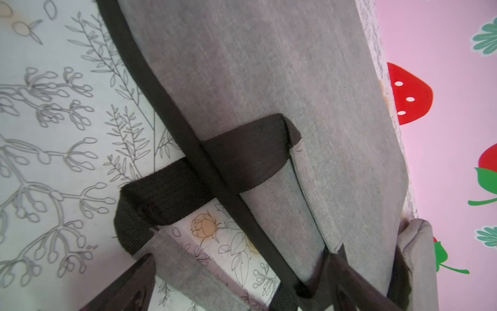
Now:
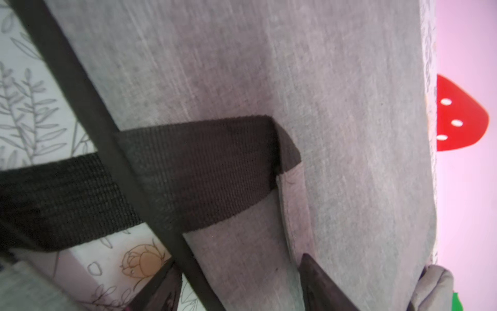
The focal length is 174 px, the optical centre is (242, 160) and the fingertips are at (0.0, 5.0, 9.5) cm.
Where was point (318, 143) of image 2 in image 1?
[310, 123]
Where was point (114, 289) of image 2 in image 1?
[189, 246]
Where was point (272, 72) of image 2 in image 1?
[275, 86]
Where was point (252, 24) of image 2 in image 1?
[259, 61]
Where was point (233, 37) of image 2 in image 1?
[250, 72]
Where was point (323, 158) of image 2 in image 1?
[315, 132]
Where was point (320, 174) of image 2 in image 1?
[315, 143]
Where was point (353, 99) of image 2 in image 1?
[325, 89]
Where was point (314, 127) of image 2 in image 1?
[305, 114]
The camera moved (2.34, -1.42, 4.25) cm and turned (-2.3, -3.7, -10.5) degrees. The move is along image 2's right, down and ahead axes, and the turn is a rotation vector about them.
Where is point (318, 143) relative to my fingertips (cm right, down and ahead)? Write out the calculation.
In image 1: (310, 123)
Lens distortion: small, but non-square pixels can throw off triangulation
Estimated depth ~ 11.3 cm
Right of the camera = (x - centre x) * depth / focal length = (318 - 242) * 11.3 / 174 = 4.9 cm
Down from the camera = (y - centre y) * depth / focal length = (143 - 160) * 11.3 / 174 = -1.1 cm
From the fingertips = (right, down, depth) - fingertips = (4.9, -1.1, 11.3) - (0.0, 5.0, 9.5) = (4.9, -6.1, 1.8) cm
Between the fingers? no
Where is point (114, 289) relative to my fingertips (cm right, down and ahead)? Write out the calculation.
In image 1: (189, 246)
Lens distortion: small
With the camera's turn undone = (189, 246) rotated by (2.3, 3.7, 10.5) degrees = (188, 226)
Parallax in x = 188 - 114 = 74 px
Pixels from centre = 188 - 242 = -54 px
Depth = (focal length * move right - pixels from centre * move ahead) / parallax = (174 * 2.34 - (-54) * 4.25) / 74 = (407.16 - (-229.5)) / 74 = 636.66 / 74 = 8.6 cm
Right of the camera ~ -6.4 cm
Down from the camera ~ 6.0 cm
From the fingertips = (right, down, depth) - fingertips = (-6.4, 6.0, 8.6) - (0.0, 5.0, 9.5) = (-6.4, 1.0, -0.9) cm
Between the fingers? no
